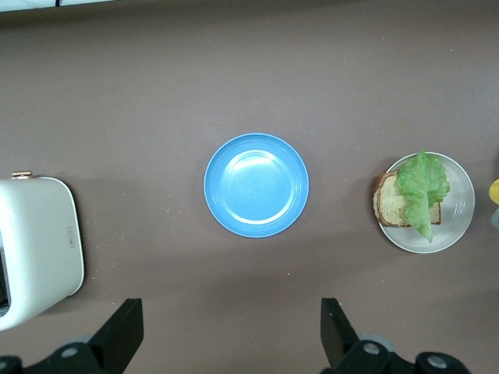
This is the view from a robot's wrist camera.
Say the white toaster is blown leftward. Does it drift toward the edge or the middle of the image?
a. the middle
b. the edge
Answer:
b
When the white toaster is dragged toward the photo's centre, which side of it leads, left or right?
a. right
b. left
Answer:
a
